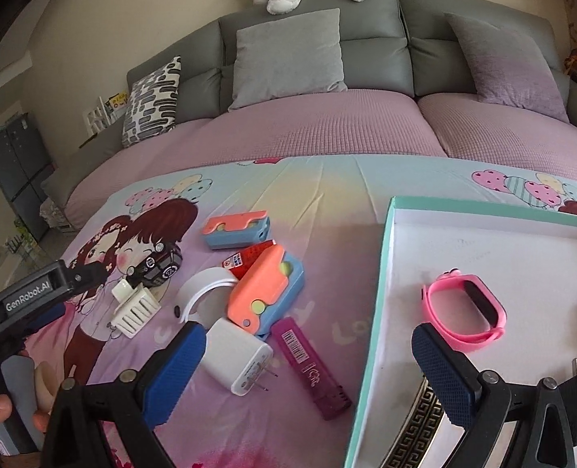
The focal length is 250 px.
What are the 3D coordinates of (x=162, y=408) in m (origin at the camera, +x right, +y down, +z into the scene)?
(-0.045, 0.059, 0.062)

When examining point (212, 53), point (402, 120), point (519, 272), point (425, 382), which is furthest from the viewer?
point (212, 53)

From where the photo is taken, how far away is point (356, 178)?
29.0 cm

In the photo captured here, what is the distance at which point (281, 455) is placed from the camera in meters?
0.107

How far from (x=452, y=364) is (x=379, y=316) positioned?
72 mm

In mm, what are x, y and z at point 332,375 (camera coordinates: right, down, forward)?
(27, 90, 139)

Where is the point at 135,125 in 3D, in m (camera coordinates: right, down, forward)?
(-0.727, -0.519, 0.929)

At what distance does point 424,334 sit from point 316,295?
0.110m

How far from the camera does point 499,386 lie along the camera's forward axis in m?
0.046

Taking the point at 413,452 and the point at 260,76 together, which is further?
the point at 260,76

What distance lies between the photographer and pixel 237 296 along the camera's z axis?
0.172 metres

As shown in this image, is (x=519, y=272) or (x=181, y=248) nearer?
(x=519, y=272)

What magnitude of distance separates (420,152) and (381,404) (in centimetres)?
38.1

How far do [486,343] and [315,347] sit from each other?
11.8cm

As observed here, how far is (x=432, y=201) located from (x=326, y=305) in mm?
127

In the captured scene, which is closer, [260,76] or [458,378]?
[458,378]

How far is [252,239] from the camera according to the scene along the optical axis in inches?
9.38

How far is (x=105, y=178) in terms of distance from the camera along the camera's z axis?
78.1 cm

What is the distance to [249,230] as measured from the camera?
241 millimetres

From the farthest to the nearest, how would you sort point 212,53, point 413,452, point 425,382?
point 212,53 → point 425,382 → point 413,452

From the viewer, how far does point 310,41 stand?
2.097 feet

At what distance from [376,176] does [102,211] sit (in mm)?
554

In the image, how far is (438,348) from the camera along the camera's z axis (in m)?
0.075
